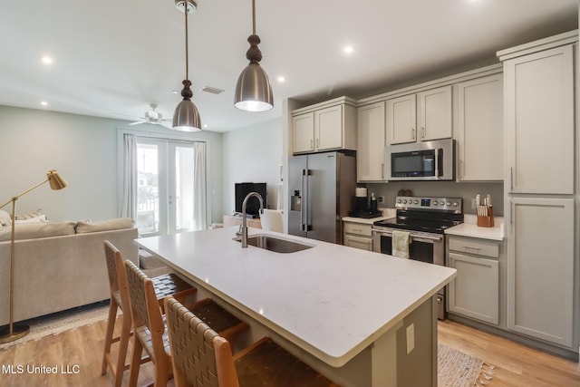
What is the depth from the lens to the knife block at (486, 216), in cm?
267.8
